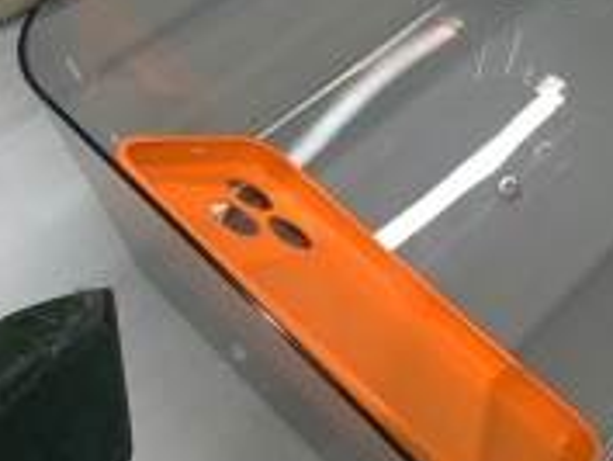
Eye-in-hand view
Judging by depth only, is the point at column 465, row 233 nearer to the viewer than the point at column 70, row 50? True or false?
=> False.
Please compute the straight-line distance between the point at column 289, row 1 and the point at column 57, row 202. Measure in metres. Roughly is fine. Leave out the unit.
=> 0.12
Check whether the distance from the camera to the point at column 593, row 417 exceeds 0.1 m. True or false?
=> True.
